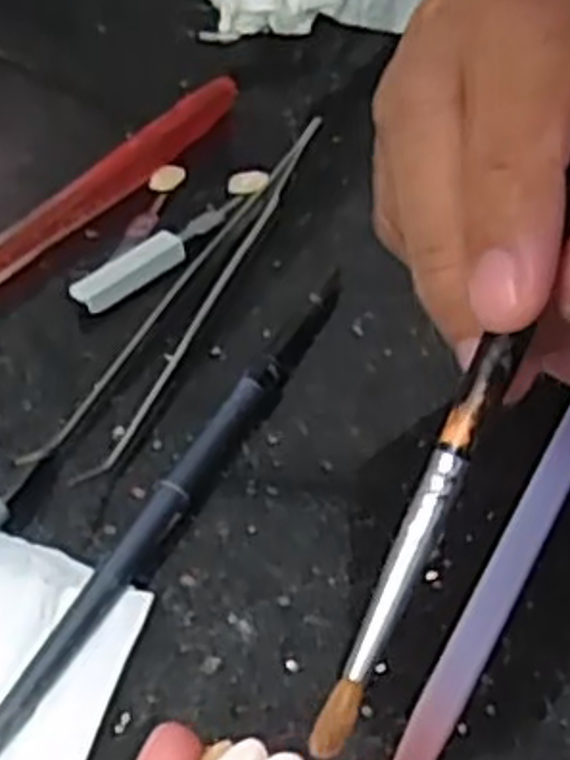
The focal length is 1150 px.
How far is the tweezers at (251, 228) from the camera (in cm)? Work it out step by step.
Edges: (318, 115), (15, 496)
Actual span across the view ≈ 13.0 cm
Span in pixels = √((318 - 15)² + (496 - 115)²) = 487 px
Distance from the camera = focal length · actual span / span in pixels = 1150 · 13.0 / 487 = 30.7 cm
